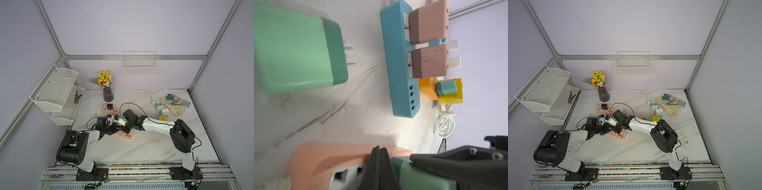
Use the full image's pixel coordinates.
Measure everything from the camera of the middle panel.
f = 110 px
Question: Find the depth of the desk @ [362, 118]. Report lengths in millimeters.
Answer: 130

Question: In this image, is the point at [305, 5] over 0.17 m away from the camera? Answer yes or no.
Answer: No

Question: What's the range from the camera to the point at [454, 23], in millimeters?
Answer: 656

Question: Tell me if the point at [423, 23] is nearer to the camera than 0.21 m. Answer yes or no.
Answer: Yes

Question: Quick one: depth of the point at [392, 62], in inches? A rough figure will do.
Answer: 6

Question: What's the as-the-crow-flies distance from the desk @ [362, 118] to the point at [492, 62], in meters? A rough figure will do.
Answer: 0.77

